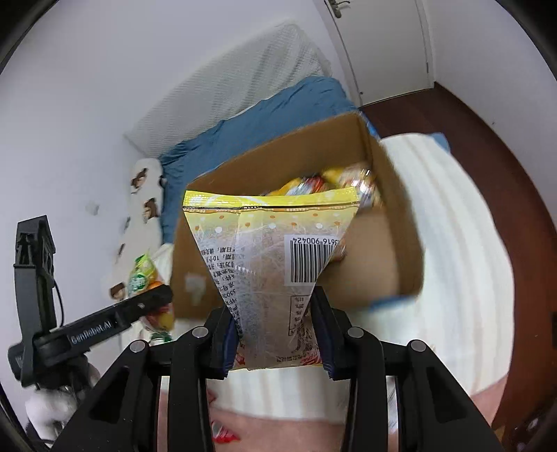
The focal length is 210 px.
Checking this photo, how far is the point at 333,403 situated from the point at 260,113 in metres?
1.447

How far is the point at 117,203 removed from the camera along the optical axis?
1.087m

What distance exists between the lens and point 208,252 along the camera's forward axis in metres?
0.092

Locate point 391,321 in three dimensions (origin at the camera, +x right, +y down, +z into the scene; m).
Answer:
(0.153, 0.116, 0.244)

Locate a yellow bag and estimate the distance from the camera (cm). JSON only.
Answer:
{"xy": [272, 250], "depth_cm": 9.1}

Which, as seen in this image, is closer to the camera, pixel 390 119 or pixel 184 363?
pixel 184 363

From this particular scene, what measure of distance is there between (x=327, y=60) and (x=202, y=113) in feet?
3.327

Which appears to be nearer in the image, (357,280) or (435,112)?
(357,280)

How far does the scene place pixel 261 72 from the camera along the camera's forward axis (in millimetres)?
1162

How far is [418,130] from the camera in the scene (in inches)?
47.13

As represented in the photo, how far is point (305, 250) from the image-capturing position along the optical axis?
9.1 centimetres

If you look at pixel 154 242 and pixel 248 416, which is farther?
pixel 154 242

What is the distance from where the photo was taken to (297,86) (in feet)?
3.912

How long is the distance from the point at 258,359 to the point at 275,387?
0.246 meters

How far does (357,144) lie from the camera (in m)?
0.318

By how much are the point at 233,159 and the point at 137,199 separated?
1220 mm

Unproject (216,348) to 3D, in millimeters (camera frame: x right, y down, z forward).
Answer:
(-24, 42, 70)

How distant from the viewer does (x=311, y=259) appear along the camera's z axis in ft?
0.300
